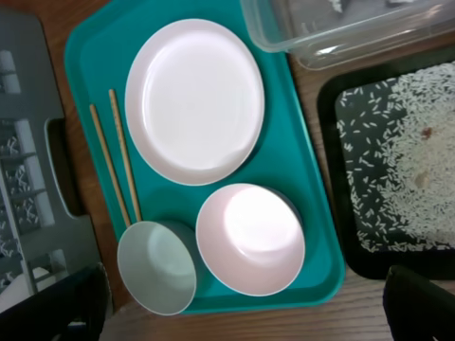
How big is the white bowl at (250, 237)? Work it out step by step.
Real size ≈ 12.3 cm
Edge pixels: (250, 185), (250, 295)
Size in pixels = 295 - 185 = 110 px
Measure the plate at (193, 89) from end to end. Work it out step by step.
Real size ≈ 18.6 cm
Edge pixels: (194, 19), (194, 185)
Size in pixels = 185 - 19 = 166 px
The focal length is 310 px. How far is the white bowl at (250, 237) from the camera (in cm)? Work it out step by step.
Distance from the camera = focal length * real size / size in pixels = 310 * 12.3 / 110 = 34.7 cm
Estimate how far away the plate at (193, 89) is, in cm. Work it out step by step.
Distance from the camera = focal length * real size / size in pixels = 310 * 18.6 / 166 = 34.7 cm
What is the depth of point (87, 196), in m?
0.47
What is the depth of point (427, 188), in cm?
28.0
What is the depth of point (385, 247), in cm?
30.4
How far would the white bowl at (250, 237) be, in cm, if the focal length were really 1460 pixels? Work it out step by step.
Distance from the camera = focal length * real size / size in pixels = 1460 * 12.3 / 110 = 163.3 cm
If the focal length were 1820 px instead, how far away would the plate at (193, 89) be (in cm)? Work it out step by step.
Distance from the camera = focal length * real size / size in pixels = 1820 * 18.6 / 166 = 203.9 cm
